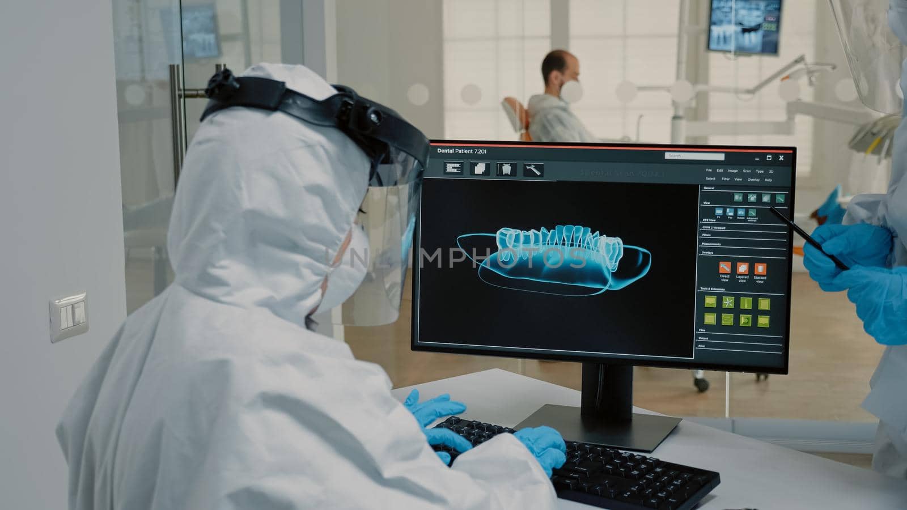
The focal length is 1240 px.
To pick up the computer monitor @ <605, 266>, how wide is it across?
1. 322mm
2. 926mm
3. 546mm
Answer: 3
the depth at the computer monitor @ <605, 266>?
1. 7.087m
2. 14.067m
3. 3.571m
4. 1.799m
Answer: 4
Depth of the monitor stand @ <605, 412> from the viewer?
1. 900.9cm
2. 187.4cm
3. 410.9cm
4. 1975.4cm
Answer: 2
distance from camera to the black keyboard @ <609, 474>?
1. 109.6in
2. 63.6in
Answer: 2
